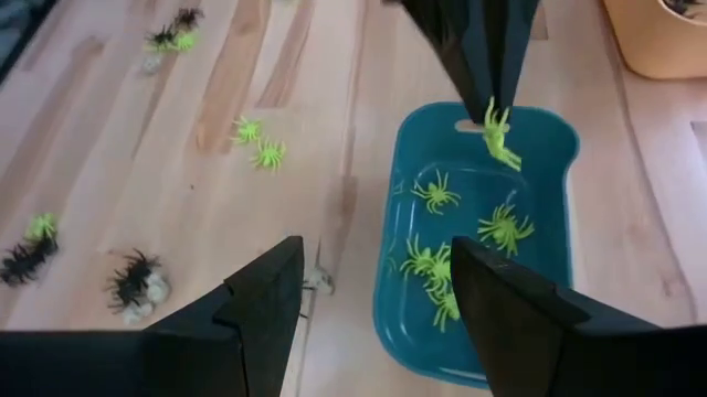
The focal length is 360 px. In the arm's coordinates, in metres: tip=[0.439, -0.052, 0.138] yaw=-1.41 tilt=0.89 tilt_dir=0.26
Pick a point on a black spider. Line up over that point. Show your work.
Black spider: pixel (128, 281)
Where the gripper would land: (395, 322)
Offset right in the picture ≈ -0.190 m
Offset up in the picture ≈ 0.036 m
Picture right, in the arm's axes = (cos(yaw), sin(yaw)) = (cos(-1.41), sin(-1.41)) = (0.160, -0.987)
Picture up, in the arm's axes = (-sin(yaw), cos(yaw)) = (0.987, 0.160)
Move = offset right × picture right + offset up × picture up = -0.190 × (0.160, -0.987) + 0.036 × (0.987, 0.160) = (0.005, 0.193) m
New position = tip + move = (0.439, -0.052) + (0.005, 0.193) = (0.444, 0.141) m
Length of the move = √(0.005² + 0.193²) = 0.193 m
Lined up before the move (within 0.02 m)? 0.193 ≥ 0.02, so no
